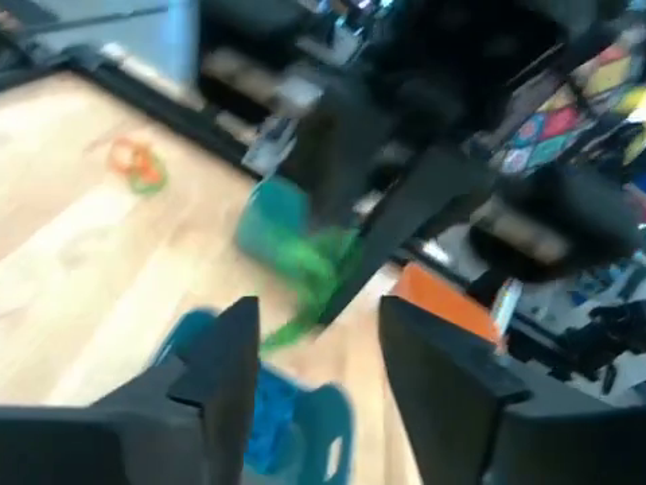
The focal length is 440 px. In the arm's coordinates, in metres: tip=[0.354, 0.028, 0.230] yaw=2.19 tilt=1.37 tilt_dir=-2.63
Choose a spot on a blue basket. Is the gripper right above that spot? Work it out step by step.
Blue basket: pixel (304, 418)
Going straight down, the gripper lands: below the image
Error right in the image ≈ 0.129 m
Error up in the image ≈ 0.148 m
Image right, in the arm's axes = (cos(yaw), sin(yaw)) = (cos(2.19), sin(2.19)) = (-0.580, 0.814)
Image up, in the arm's axes = (-sin(yaw), cos(yaw)) = (-0.814, -0.580)
Move = error right · image right + error up · image up = 0.129 · (-0.580, 0.814) + 0.148 · (-0.814, -0.580) = (-0.195, 0.019) m
New position = tip + move = (0.354, 0.028) + (-0.195, 0.019) = (0.159, 0.047) m
Length of the move = √((-0.195)² + 0.019²) = 0.196 m
Lined up (within 0.02 m)? 0.196 ≥ 0.02, so no
